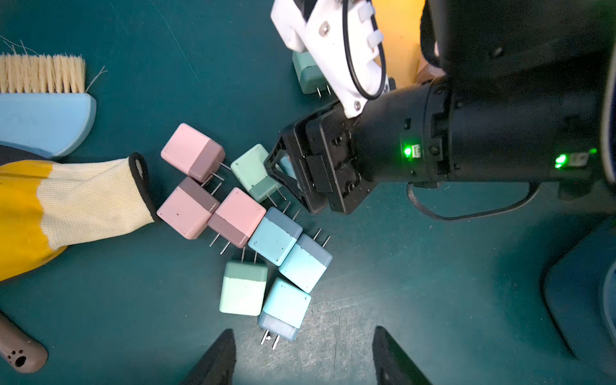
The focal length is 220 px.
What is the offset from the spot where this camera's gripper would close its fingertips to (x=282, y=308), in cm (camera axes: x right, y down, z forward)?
(-2.2, 4.6, 11.9)

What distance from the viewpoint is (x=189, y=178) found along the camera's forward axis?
0.208 metres

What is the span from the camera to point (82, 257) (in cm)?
20.9

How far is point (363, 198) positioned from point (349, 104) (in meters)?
0.057

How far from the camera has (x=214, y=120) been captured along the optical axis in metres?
0.242

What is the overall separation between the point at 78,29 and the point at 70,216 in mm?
191

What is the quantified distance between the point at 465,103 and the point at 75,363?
0.355m

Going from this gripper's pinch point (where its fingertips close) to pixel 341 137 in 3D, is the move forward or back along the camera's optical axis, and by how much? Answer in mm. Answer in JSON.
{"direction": "forward", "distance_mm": 36}

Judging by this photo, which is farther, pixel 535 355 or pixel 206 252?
pixel 535 355

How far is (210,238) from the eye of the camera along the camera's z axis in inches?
9.05

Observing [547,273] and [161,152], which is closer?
[161,152]

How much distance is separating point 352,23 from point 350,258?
208 mm

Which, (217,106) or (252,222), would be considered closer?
(252,222)

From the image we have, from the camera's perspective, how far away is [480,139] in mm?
92

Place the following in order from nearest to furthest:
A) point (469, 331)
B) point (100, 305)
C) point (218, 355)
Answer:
point (218, 355)
point (100, 305)
point (469, 331)

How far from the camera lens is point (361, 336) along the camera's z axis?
249 millimetres

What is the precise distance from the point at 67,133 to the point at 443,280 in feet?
1.445

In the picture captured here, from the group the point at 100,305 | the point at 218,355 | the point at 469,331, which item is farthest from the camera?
the point at 469,331

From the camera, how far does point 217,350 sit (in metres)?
0.078

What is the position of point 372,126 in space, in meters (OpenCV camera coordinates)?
(0.039, -0.041, 0.124)

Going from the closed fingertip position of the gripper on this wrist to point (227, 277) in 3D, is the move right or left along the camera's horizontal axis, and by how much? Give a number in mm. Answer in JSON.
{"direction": "left", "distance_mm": 74}

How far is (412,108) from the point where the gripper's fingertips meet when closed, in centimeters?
11.1

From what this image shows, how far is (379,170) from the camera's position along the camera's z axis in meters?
0.130

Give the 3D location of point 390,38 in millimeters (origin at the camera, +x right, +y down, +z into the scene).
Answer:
(115, -206, 286)

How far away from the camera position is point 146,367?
0.211 m

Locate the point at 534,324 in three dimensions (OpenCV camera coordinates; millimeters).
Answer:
(312, 153, 290)

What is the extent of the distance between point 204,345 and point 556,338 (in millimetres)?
458
